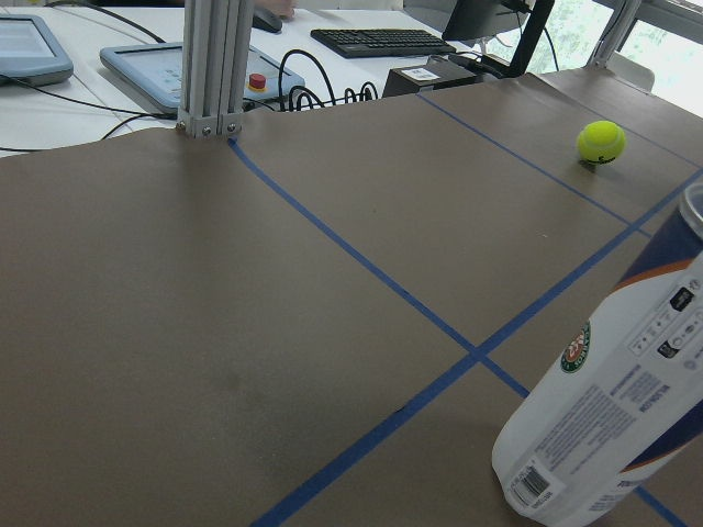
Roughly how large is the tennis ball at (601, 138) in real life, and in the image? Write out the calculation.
True size ≈ 6.4 cm
Edges: (601, 121), (601, 163)
Apparent size = 163 - 121 = 42 px
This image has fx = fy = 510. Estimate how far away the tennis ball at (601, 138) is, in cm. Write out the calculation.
Depth = focal length × true size / apparent size = 510 × 6.4 / 42 = 77.7 cm
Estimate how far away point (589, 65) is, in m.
1.32
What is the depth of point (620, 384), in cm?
24.0
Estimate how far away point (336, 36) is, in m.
1.27
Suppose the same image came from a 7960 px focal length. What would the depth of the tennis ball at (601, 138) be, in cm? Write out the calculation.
Depth = focal length × true size / apparent size = 7960 × 6.4 / 42 = 1213.0 cm
